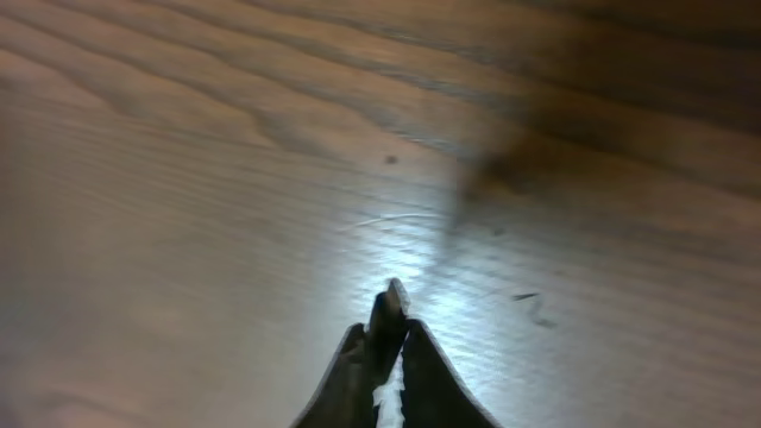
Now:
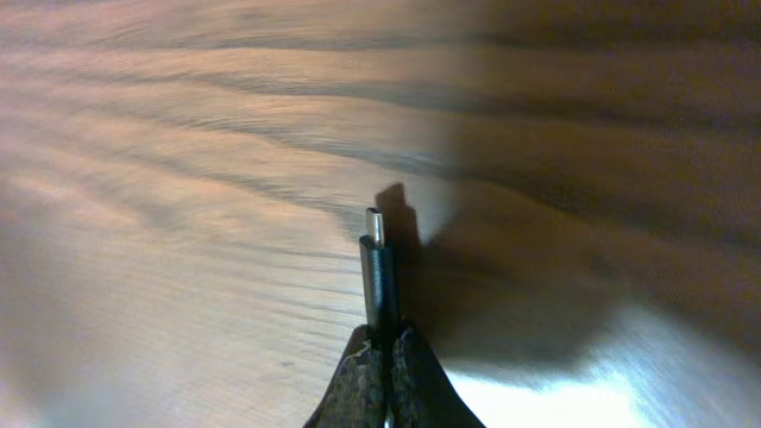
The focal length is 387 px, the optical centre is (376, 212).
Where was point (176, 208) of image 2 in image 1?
[140, 100]
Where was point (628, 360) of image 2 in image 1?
[404, 218]
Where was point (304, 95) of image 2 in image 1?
[249, 35]
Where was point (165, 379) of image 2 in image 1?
[97, 244]
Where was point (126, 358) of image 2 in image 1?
[62, 226]
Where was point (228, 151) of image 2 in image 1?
[190, 63]
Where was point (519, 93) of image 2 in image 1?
[366, 58]
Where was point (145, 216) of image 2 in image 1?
[111, 103]
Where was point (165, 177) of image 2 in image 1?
[136, 75]
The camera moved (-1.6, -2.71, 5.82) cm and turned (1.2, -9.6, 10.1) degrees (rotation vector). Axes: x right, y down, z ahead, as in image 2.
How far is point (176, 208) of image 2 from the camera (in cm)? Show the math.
Match in image 1: (140, 100)
Lens distortion: small
Without the rotation = (140, 100) rotated by (-1.2, 9.6, -10.1) degrees = (209, 152)
Disparity in y = 152 - 208 = -56 px
Pixels from centre = 152 - 212 = -60 px
Depth = (focal length * move down - pixels from centre * move ahead) / disparity = (387 * (-2.71) - (-60) * 5.82) / (-56) = (-1048.77 - (-349.2)) / (-56) = -699.57 / (-56) = 12.5 cm
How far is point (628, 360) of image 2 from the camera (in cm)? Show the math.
Match in image 1: (404, 218)
Lens distortion: small
Without the rotation = (404, 218) rotated by (-1.2, 9.6, -10.1) degrees = (472, 215)
Disparity in x = 472 - 628 = -156 px
Pixels from centre = 472 - 376 = 96 px
Depth = (focal length * move right - pixels from centre * move ahead) / disparity = (387 * (-1.6) - 96 * 5.82) / (-156) = (-619.2 - 558.72) / (-156) = -1177.92 / (-156) = 7.6 cm
